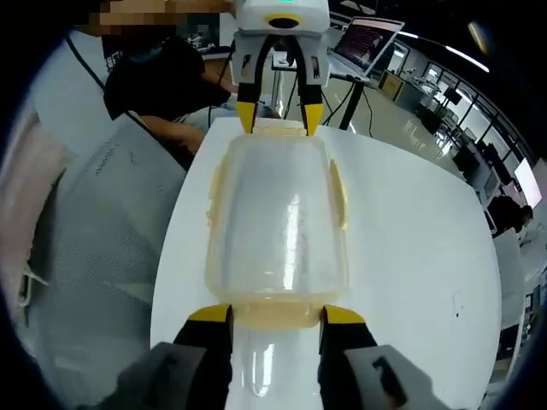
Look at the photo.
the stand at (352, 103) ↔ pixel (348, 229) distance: 58 centimeters
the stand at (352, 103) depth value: 55 centimeters
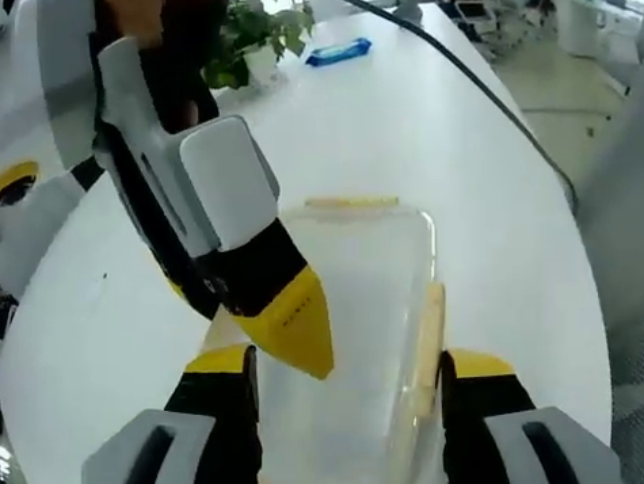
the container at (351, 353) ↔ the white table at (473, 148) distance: 25 centimeters
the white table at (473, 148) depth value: 28 centimeters
